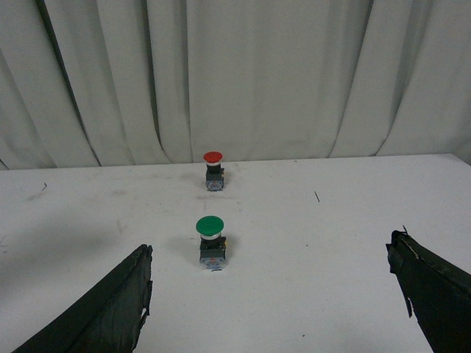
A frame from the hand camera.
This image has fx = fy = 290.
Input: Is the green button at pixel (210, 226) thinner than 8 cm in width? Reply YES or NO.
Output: YES.
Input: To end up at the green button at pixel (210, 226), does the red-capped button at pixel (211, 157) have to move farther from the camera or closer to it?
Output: Closer.
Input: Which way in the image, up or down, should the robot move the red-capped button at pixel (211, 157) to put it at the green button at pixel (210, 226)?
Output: Down.
